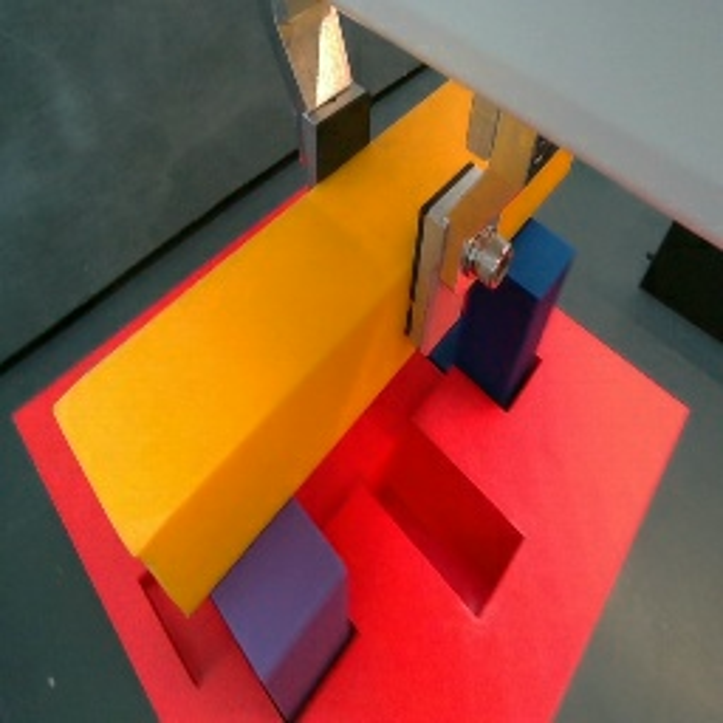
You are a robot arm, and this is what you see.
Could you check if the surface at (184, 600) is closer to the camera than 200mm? Yep
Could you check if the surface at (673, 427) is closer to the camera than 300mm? Yep
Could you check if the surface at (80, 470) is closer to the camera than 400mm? Yep
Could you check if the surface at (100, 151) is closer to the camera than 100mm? Nope
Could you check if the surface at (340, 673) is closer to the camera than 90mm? Nope
